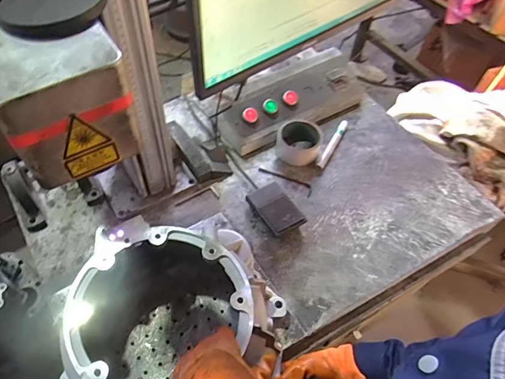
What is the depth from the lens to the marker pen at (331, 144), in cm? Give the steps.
Edge pixels: (347, 121), (317, 169)
True size across the line of sight ~ 11.9 cm
Size in pixels = sqrt((347 - 317)**2 + (169 - 121)**2) = 57 px
Focal length ~ 380 px
Depth = focal length * true size / size in pixels = 380 * 11.9 / 57 = 79.3 cm
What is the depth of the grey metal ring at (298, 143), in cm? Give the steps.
Edge pixels: (298, 120), (298, 167)
True size across the line of sight ~ 9.6 cm
Size in pixels = 167 - 120 = 47 px
Depth = focal length * true size / size in pixels = 380 * 9.6 / 47 = 77.6 cm
